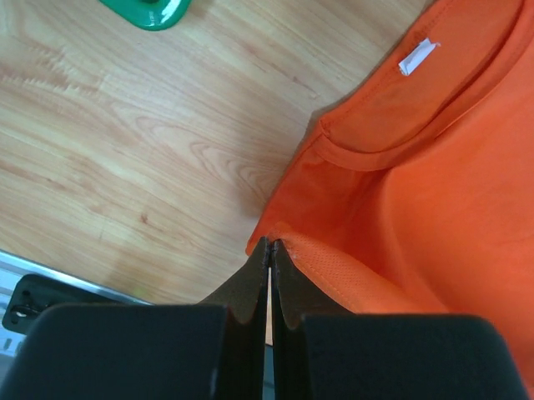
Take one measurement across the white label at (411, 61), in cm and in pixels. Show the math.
True size ≈ 2.8 cm
Edges: (401, 72), (430, 43)
Apparent size = √((430 − 401)² + (72 − 43)²) = 41 px
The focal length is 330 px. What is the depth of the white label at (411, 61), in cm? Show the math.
Depth = focal length × true size / apparent size = 330 × 2.8 / 41 = 22.5 cm
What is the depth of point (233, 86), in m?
0.234
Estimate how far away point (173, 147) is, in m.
0.251
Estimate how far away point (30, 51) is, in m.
0.211
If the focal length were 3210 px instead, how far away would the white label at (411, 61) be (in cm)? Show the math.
Depth = focal length × true size / apparent size = 3210 × 2.8 / 41 = 219.2 cm
